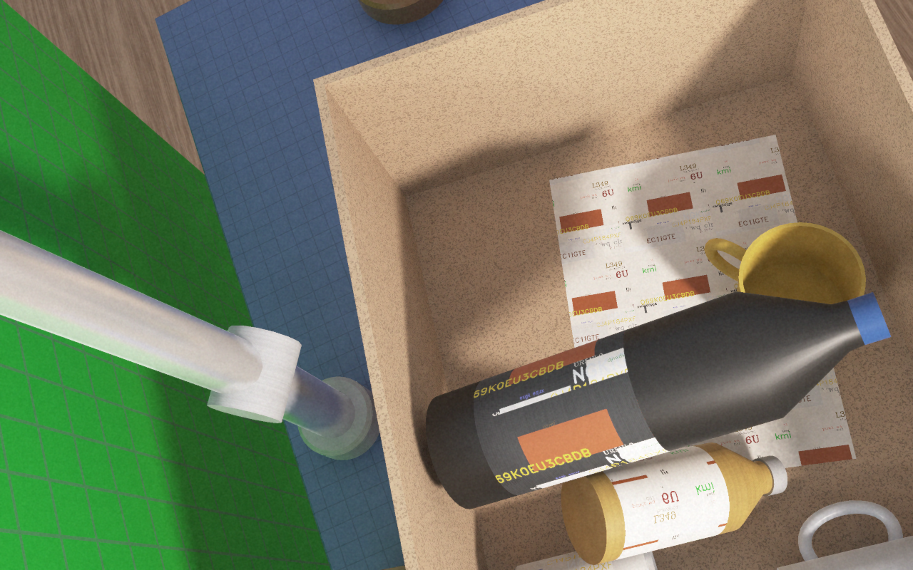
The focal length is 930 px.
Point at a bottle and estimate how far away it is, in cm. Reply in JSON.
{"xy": [665, 500], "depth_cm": 66.9}
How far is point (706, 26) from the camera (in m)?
0.763
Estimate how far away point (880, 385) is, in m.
0.761
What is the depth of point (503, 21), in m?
0.703
